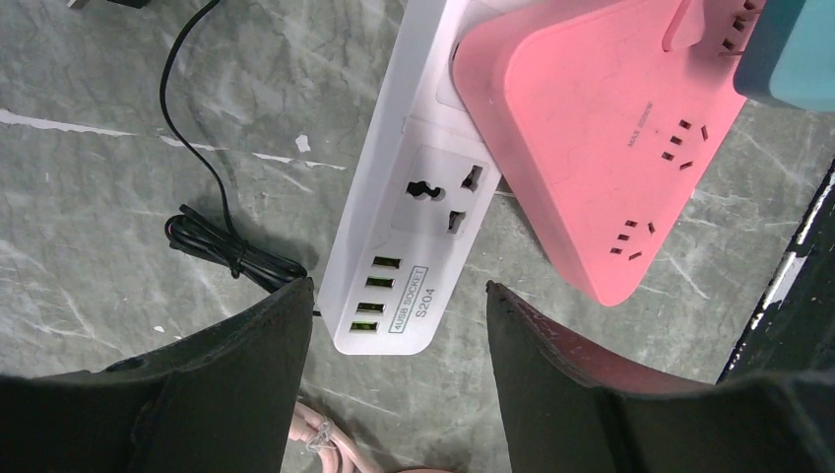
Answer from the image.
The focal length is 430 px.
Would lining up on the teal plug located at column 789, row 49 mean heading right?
Yes

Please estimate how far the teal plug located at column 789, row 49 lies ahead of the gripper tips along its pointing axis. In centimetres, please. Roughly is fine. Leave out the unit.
4

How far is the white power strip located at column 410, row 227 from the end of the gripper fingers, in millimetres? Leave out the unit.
28

